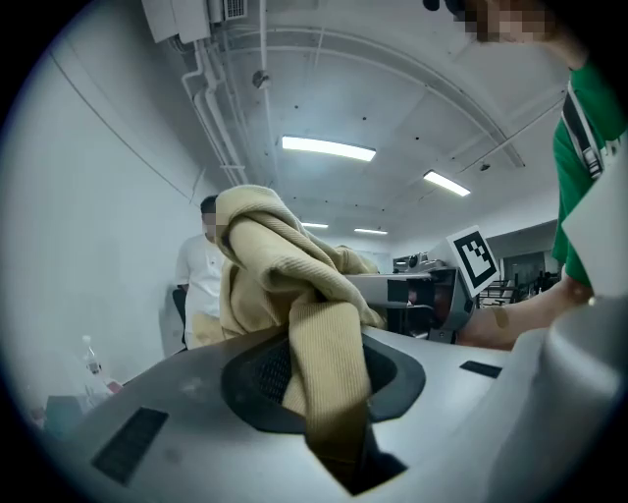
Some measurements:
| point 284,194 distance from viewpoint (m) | 4.351 |
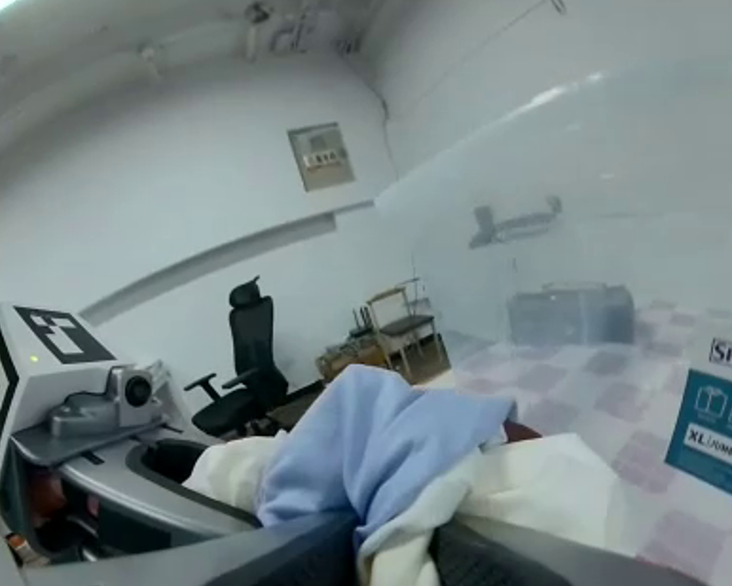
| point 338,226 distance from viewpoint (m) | 2.567 |
